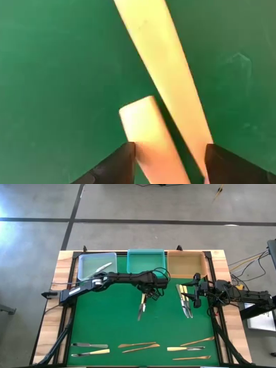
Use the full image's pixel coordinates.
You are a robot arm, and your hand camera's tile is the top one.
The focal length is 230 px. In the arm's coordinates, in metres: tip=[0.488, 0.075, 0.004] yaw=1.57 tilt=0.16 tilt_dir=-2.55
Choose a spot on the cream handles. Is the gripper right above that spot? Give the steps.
Cream handles: pixel (152, 146)
Spot straight below the gripper: (171, 152)
Error right in the picture ≈ -0.008 m
Error up in the picture ≈ 0.007 m
Picture right, in the arm's axes = (cos(yaw), sin(yaw)) = (cos(1.57), sin(1.57)) = (0.001, 1.000)
Picture up, in the arm's axes = (-sin(yaw), cos(yaw)) = (-1.000, 0.001)
Move = error right · picture right + error up · picture up = -0.008 · (0.001, 1.000) + 0.007 · (-1.000, 0.001) = (-0.007, -0.008) m
Target = tip + move = (0.488, 0.075) + (-0.007, -0.008) = (0.481, 0.067) m
Distance to move = √((-0.007)² + (-0.008)²) = 0.011 m
Lined up (within 0.02 m)? 0.011 < 0.02, so yes
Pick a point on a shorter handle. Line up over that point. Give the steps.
Shorter handle: pixel (137, 136)
Spot straight below the gripper: (171, 152)
Error right in the picture ≈ -0.014 m
Error up in the picture ≈ 0.011 m
Picture right, in the arm's axes = (cos(yaw), sin(yaw)) = (cos(1.57), sin(1.57)) = (0.001, 1.000)
Picture up, in the arm's axes = (-sin(yaw), cos(yaw)) = (-1.000, 0.001)
Move = error right · picture right + error up · picture up = -0.014 · (0.001, 1.000) + 0.011 · (-1.000, 0.001) = (-0.011, -0.014) m
Target = tip + move = (0.488, 0.075) + (-0.011, -0.014) = (0.477, 0.061) m
Distance to move = √((-0.011)² + (-0.014)²) = 0.018 m
Lined up to begin with (within 0.02 m)? 0.018 < 0.02, so yes
